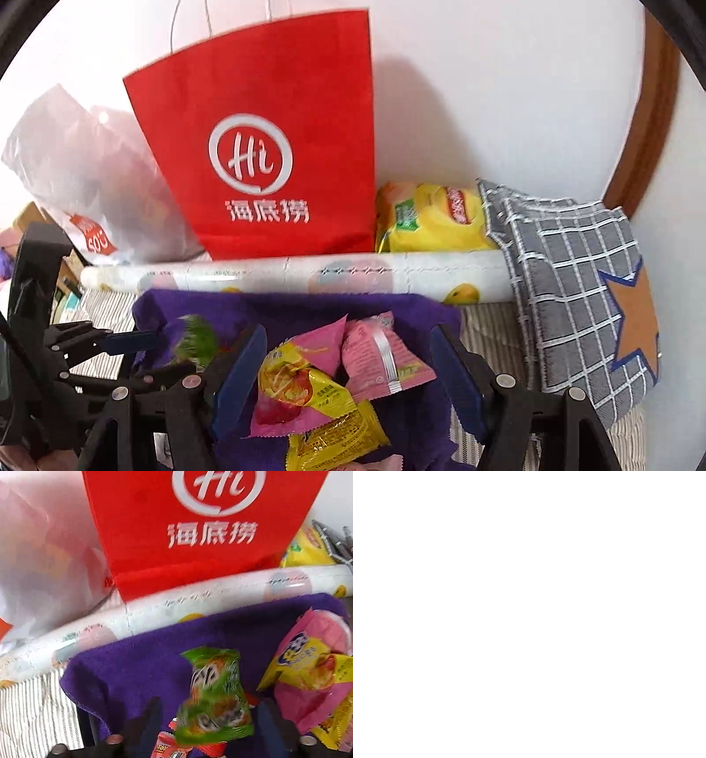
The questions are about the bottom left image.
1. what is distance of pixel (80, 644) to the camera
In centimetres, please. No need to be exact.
18 cm
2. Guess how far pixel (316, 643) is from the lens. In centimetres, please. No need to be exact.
14 cm
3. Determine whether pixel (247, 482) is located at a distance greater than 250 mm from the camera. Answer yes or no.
No
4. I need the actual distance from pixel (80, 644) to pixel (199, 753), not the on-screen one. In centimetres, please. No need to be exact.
15 cm
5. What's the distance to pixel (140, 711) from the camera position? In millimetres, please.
176 mm
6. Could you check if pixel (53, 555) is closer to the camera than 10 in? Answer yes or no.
Yes
